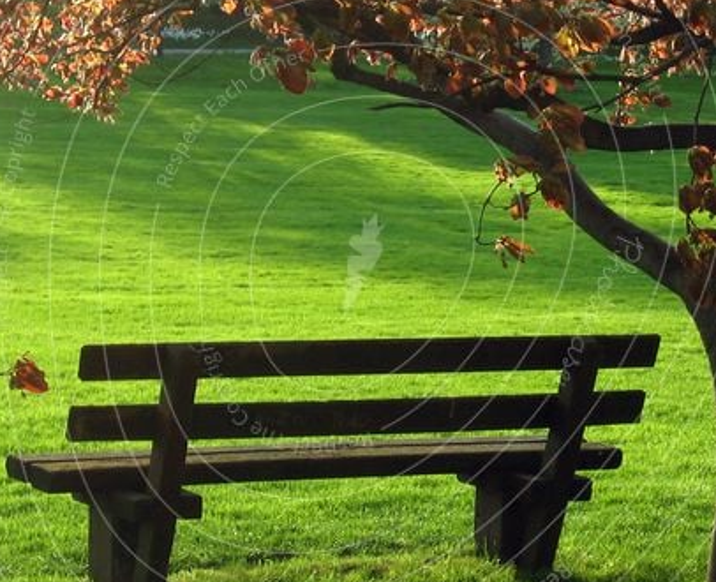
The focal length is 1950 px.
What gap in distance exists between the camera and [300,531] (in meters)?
11.6

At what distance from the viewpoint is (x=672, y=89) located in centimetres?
4883

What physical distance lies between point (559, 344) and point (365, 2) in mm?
3282

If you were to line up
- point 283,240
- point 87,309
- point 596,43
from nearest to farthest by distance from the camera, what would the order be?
point 596,43
point 87,309
point 283,240

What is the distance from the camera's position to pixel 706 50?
8.36m

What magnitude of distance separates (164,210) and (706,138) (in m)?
24.2

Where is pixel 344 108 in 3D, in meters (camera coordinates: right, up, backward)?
(-0.32, 4.36, -46.52)

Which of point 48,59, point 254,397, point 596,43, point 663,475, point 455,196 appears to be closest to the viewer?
point 596,43

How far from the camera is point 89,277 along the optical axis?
24119mm

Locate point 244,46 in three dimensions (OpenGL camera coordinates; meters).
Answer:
(-3.13, 6.72, -53.59)

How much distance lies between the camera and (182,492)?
30.6 ft

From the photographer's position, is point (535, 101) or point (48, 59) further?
point (48, 59)

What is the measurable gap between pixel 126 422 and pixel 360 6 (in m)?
2.88

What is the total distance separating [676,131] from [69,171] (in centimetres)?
2763

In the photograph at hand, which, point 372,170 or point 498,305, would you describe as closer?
point 498,305

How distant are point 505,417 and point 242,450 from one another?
1.37 meters

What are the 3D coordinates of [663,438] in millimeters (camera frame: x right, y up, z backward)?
(2362, -1137, -14999)

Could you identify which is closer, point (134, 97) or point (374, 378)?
point (374, 378)

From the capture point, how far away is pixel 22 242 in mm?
27080

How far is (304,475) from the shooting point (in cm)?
975

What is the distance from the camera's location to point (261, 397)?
16.2 metres

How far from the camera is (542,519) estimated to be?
33.6ft

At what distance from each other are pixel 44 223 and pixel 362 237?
4.87 m
